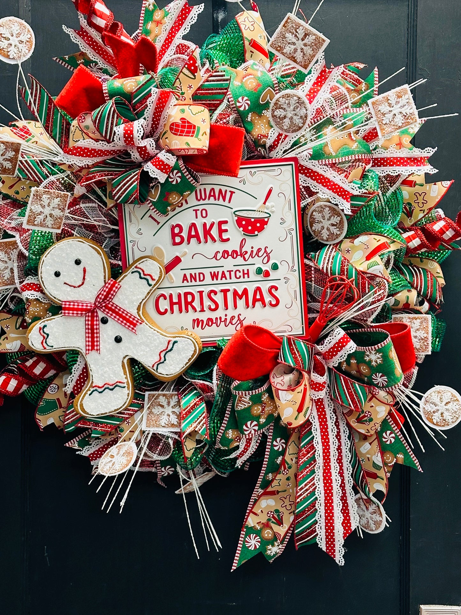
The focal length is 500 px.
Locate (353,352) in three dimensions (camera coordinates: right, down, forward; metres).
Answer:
(0.22, 0.08, 0.88)

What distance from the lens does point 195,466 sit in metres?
0.96

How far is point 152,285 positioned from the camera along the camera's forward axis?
0.88 m

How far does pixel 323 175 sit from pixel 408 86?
317mm

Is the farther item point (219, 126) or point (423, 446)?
point (423, 446)

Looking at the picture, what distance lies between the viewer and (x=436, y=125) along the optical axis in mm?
1102

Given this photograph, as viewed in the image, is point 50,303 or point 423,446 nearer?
point 50,303

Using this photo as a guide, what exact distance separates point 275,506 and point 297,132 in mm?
694

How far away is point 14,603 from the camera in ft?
3.48

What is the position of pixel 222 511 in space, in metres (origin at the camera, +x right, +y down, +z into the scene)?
(-0.02, 0.43, 1.06)

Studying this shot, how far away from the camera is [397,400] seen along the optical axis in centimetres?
99

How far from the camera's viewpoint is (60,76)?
3.44ft

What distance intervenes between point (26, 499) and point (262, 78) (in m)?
0.96

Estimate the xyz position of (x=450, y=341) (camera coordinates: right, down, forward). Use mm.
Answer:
(485, 76, 1104)

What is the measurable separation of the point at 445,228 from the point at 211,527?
0.78m

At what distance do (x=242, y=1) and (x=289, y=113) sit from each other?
0.37 m

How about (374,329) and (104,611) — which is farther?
(104,611)

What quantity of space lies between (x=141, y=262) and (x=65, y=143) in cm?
26

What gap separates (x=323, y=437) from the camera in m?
0.92

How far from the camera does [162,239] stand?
896 millimetres

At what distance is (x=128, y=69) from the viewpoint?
0.83 metres
